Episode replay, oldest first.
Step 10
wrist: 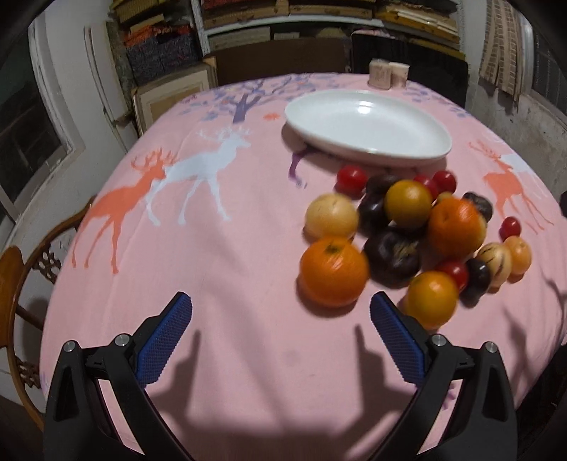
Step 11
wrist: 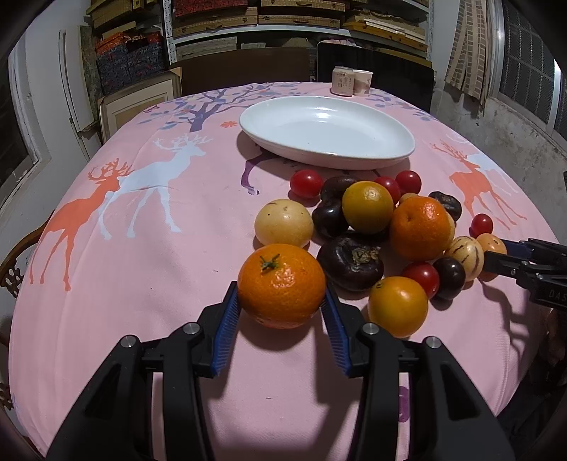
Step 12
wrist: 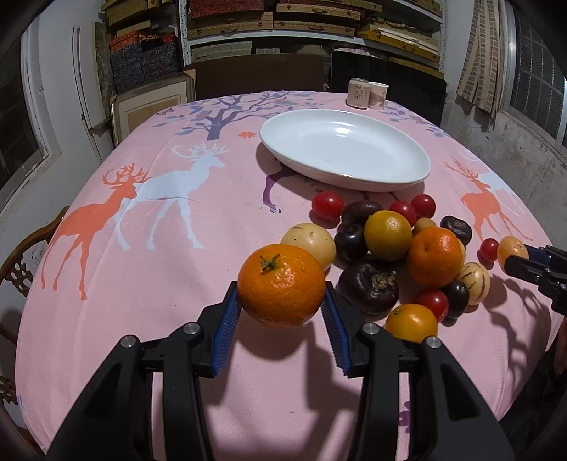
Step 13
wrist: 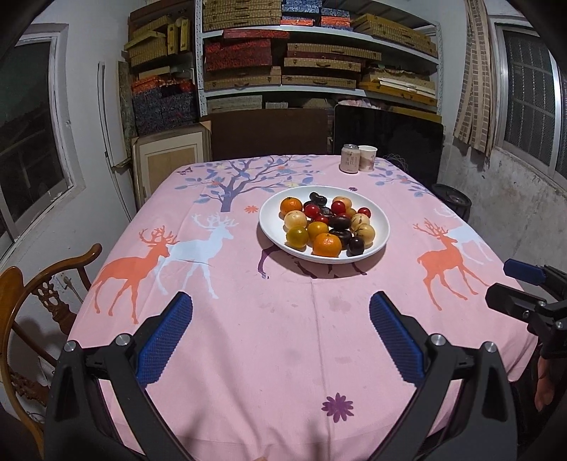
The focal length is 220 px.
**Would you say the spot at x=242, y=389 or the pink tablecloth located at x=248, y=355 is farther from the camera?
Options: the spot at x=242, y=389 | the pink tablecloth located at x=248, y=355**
the pink tablecloth located at x=248, y=355

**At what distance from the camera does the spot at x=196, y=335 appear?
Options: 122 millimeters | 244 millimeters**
244 millimeters

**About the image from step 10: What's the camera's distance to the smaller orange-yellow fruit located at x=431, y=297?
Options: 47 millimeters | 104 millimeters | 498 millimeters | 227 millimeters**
104 millimeters

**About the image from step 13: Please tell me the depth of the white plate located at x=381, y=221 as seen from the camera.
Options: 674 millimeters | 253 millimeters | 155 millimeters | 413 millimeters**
413 millimeters

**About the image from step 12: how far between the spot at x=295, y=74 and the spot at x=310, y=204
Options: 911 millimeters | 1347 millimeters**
1347 millimeters

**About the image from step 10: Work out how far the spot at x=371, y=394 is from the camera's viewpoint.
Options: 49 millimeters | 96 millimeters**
96 millimeters

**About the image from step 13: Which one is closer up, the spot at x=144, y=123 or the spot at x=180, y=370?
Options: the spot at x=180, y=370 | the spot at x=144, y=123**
the spot at x=180, y=370

